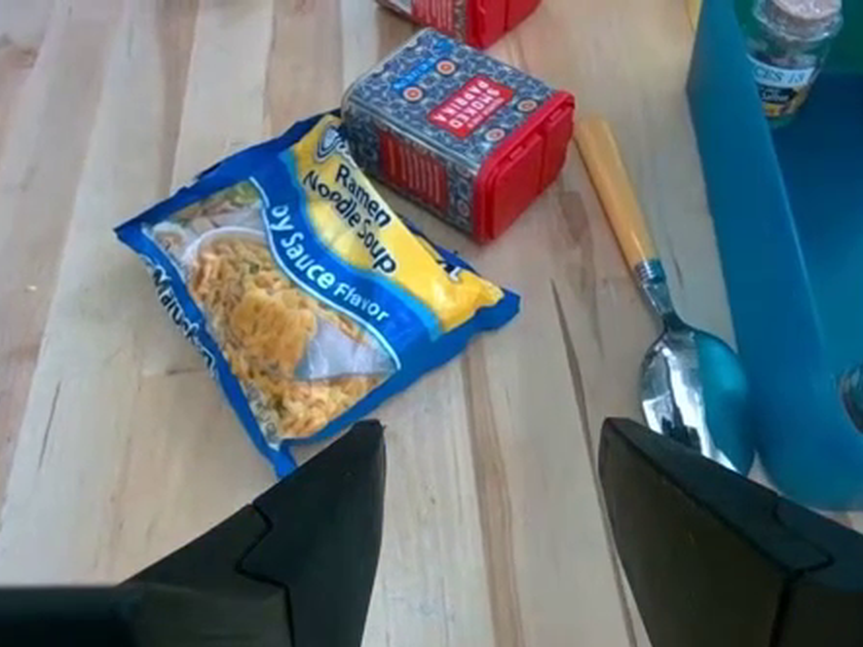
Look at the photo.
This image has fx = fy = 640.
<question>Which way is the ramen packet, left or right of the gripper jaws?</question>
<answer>left</answer>
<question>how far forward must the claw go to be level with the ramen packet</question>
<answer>5.4 inches</answer>
